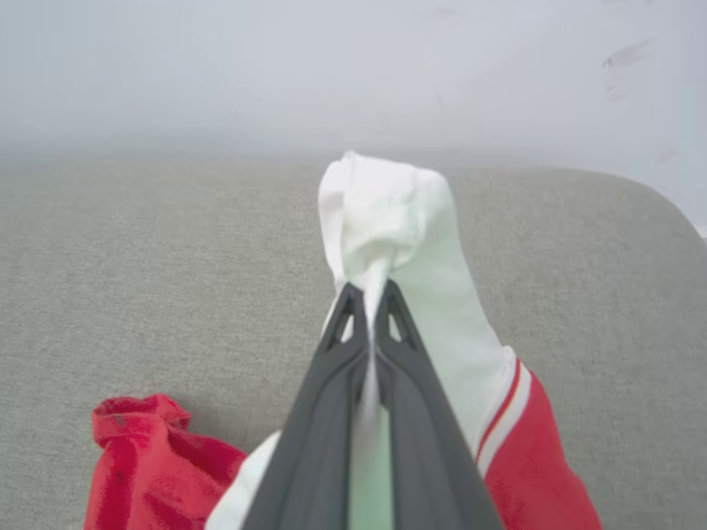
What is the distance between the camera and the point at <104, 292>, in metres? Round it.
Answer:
~0.30 metres
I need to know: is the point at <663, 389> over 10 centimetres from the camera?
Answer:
Yep
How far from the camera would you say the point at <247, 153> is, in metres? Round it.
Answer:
~0.59 metres
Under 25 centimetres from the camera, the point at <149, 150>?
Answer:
Nope
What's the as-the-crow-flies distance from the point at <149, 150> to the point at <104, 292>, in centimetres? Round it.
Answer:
~39 centimetres
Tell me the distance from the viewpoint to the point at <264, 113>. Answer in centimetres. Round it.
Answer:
~54 centimetres
